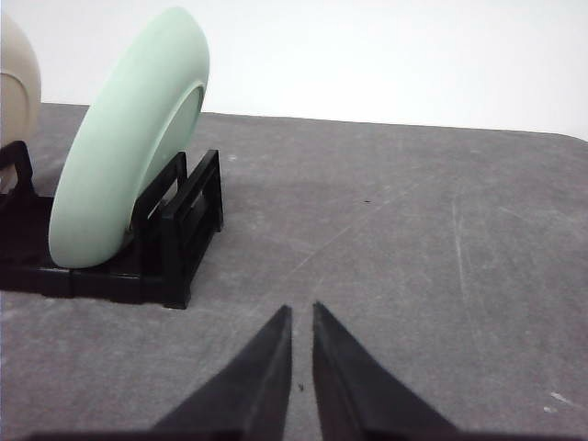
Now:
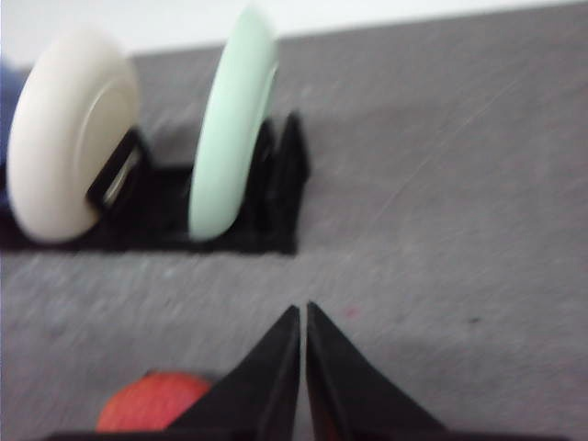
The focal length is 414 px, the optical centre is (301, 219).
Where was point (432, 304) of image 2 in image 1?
hidden
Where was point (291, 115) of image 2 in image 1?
[208, 154]
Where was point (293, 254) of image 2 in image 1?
[182, 306]
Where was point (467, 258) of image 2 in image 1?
[383, 325]
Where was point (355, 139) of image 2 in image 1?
[274, 202]
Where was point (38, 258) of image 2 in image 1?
out of view
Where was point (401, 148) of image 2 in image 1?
[322, 216]
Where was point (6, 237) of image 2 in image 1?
out of view
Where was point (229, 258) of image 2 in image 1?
[97, 304]
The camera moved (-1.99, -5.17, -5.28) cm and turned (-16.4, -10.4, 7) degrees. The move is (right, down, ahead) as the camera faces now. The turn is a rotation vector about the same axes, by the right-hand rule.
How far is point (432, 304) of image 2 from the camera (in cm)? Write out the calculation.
Same point in image 1: hidden, so can't triangulate
Depth ~ 31.9 cm
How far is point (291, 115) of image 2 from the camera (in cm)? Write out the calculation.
Same point in image 1: (208, 154)
Lens distortion: small
Without the rotation = (208, 154) rotated by (16.4, 10.4, -7) degrees = (265, 35)
Disparity in y = 35 - 115 = -80 px
Pixels from centre = 35 - 219 = -184 px
Depth = (focal length * move down - pixels from centre * move ahead) / disparity = (414 * (-5.17) - (-184) * (-5.28)) / (-80) = (-2140.38 - 971.52) / (-80) = -3111.9 / (-80) = 38.9 cm
